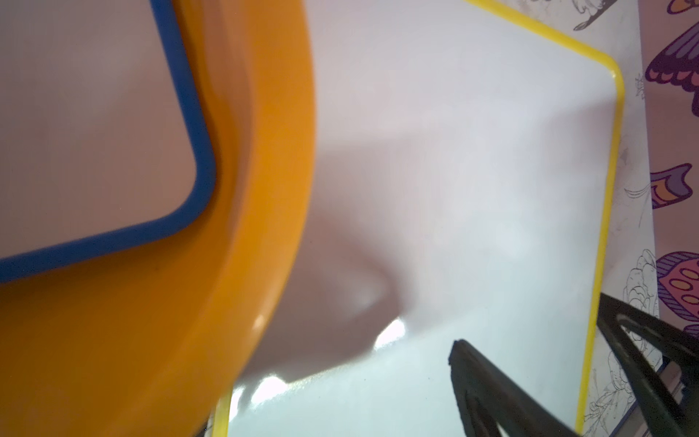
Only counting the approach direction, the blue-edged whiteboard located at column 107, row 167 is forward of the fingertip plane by 0.5 in.
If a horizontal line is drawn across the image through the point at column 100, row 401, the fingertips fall above it.
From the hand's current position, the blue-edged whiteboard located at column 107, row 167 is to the left.
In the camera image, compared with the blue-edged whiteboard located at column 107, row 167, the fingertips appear lower.
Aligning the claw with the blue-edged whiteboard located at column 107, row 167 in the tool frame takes 2.9 in left and 2.6 in up.
